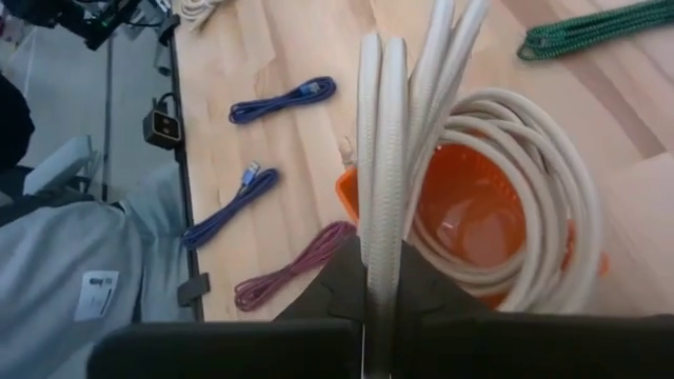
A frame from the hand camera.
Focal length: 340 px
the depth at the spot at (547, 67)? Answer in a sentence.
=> By my estimate, the spot at (547, 67) is 286 mm from the camera.
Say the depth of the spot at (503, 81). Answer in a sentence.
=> The distance from the camera to the spot at (503, 81) is 302 mm.
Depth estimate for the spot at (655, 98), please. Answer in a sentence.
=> Looking through the camera, the spot at (655, 98) is about 244 mm away.
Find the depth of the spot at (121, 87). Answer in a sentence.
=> From where the picture was taken, the spot at (121, 87) is about 2674 mm away.
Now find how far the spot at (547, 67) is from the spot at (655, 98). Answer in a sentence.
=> Going straight from the spot at (655, 98) to the spot at (547, 67) covers 76 mm.
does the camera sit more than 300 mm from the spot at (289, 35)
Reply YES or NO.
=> YES.
